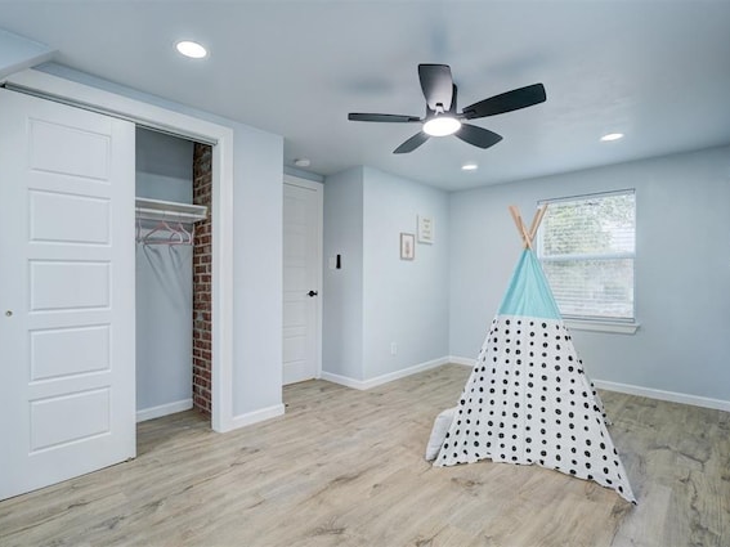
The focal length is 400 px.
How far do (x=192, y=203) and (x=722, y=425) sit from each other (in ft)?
15.9

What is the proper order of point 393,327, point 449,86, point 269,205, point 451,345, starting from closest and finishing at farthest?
point 449,86 < point 269,205 < point 393,327 < point 451,345

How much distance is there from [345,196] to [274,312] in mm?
1694

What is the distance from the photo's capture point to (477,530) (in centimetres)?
192

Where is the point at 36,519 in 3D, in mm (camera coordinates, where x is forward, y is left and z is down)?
(1956, 1636, 1225)

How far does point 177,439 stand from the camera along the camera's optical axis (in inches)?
115

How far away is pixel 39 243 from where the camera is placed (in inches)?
87.3

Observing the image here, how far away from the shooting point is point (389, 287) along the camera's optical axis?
15.1ft

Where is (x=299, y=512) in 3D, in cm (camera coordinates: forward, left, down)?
(205, 34, 123)

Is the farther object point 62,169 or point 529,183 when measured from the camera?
point 529,183

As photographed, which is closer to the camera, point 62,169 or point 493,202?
point 62,169

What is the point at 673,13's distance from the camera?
6.05ft

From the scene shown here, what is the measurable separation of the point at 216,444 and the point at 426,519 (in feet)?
5.24

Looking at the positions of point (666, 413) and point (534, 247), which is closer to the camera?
point (666, 413)

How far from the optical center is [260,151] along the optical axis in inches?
130

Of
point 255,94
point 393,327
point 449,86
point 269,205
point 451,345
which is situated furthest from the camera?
point 451,345

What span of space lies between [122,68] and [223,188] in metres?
0.97

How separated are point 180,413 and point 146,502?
1.38 meters

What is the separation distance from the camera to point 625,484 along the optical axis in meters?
2.25

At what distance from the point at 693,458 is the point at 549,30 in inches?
112

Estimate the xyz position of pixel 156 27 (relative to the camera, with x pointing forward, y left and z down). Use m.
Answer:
(1.93, 1.02, -1.20)

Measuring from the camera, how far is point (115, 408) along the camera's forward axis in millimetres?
2501

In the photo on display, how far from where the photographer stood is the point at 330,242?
15.2ft
